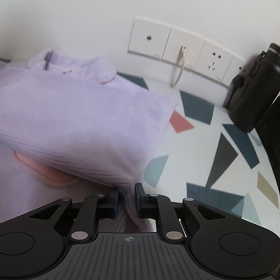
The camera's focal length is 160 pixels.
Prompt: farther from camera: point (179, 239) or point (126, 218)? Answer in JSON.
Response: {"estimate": "point (126, 218)"}

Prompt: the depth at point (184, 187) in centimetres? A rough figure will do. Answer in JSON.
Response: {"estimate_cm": 21}

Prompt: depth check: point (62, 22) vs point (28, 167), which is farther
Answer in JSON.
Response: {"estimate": "point (62, 22)"}

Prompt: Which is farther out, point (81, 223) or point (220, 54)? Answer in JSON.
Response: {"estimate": "point (220, 54)"}

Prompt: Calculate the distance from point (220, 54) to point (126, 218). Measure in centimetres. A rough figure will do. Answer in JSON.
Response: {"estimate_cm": 42}

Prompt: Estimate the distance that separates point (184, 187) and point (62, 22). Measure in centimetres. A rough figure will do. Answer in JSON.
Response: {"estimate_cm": 47}

